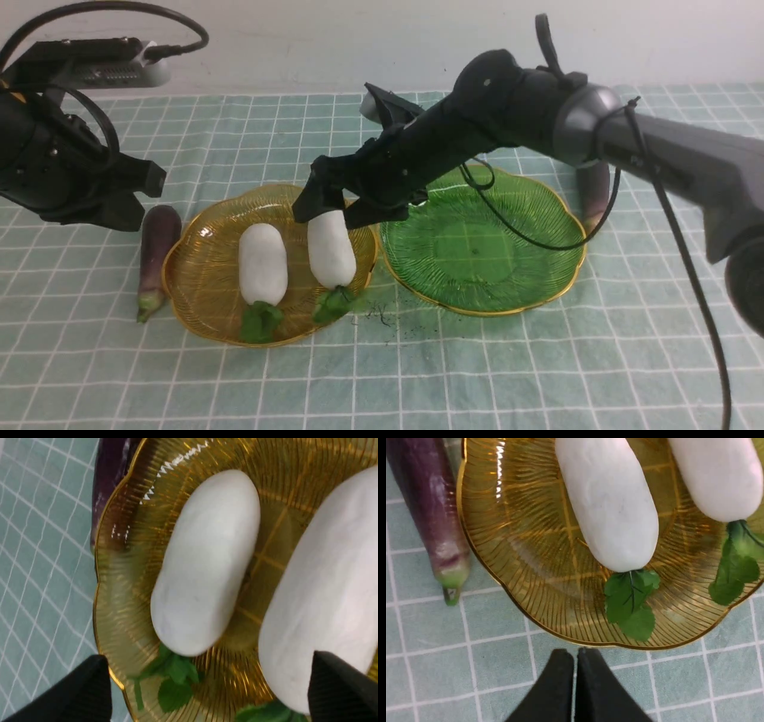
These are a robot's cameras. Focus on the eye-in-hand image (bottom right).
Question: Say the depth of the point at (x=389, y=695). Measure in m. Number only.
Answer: 0.298

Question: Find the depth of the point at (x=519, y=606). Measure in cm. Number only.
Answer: 27.6

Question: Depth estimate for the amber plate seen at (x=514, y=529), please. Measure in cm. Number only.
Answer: 31.2

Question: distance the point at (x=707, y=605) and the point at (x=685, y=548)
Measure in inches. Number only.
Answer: 2.1

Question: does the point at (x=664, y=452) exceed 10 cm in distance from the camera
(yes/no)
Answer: Yes

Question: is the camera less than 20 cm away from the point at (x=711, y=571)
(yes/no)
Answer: No

